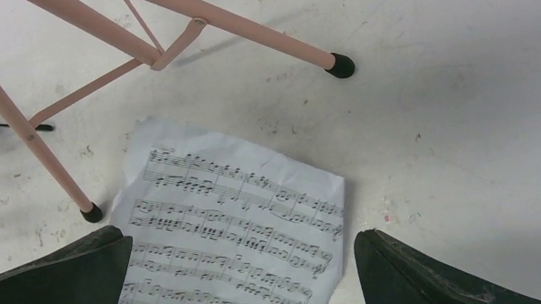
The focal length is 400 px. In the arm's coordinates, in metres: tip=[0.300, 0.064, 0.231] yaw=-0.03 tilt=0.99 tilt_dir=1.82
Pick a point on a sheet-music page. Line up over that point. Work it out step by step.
Sheet-music page: at (227, 211)
Going straight down, the gripper lands at: (335, 219)
Gap right in the image: about -0.080 m
Gap up in the image: about 0.007 m
Image right, in the arm's axes = (cos(yaw), sin(yaw)) = (cos(-0.03), sin(-0.03)) = (1.000, -0.030)
Image up, in the arm's axes = (-sin(yaw), cos(yaw)) = (0.030, 1.000)
Move = gap right * image right + gap up * image up = -0.080 * (1.000, -0.030) + 0.007 * (0.030, 1.000) = (-0.080, 0.009) m
Target = tip + move = (0.300, 0.064) + (-0.080, 0.009) = (0.220, 0.073) m
Distance to move = sqrt((-0.080)^2 + 0.009^2) = 0.081 m
Lined up to begin with (within 0.02 m)? 0.081 >= 0.02, so no
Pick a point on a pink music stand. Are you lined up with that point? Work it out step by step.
Pink music stand: at (96, 23)
Going straight down, the gripper lands at: (335, 219)
Gap right in the image: about -0.093 m
Gap up in the image: about 0.108 m
Image right, in the arm's axes = (cos(yaw), sin(yaw)) = (cos(-0.03), sin(-0.03)) = (1.000, -0.030)
Image up, in the arm's axes = (-sin(yaw), cos(yaw)) = (0.030, 1.000)
Move = gap right * image right + gap up * image up = -0.093 * (1.000, -0.030) + 0.108 * (0.030, 1.000) = (-0.090, 0.111) m
Target = tip + move = (0.300, 0.064) + (-0.090, 0.111) = (0.210, 0.175) m
Distance to move = sqrt((-0.090)^2 + 0.111^2) = 0.143 m
Lined up (within 0.02 m)? 0.143 >= 0.02, so no
